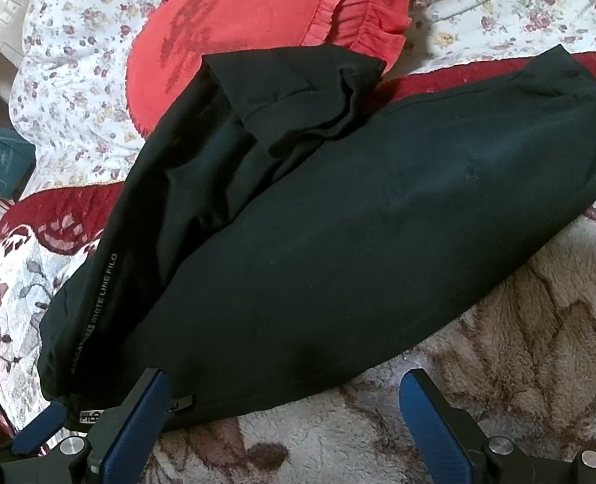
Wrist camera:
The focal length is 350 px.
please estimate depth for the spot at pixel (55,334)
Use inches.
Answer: The spot at pixel (55,334) sits about 11.4 in away.
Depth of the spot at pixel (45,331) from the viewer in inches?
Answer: Its depth is about 11.9 in.
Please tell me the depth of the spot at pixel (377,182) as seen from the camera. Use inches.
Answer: It's roughly 7.9 in from the lens.
